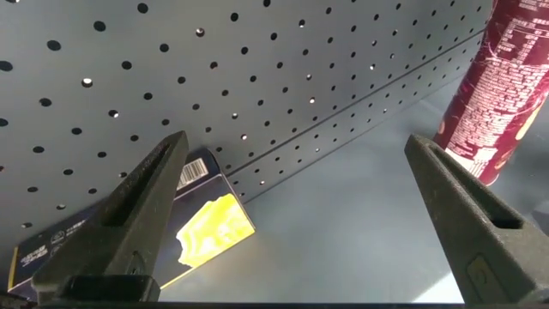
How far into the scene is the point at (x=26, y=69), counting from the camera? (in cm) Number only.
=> 14.2
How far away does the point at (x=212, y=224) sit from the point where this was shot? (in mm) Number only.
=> 239
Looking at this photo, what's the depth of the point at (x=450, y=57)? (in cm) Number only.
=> 34.2
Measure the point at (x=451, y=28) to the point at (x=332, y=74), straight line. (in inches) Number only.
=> 6.6
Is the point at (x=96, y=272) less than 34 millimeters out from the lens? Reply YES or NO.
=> NO
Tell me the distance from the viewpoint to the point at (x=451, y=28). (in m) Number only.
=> 0.309
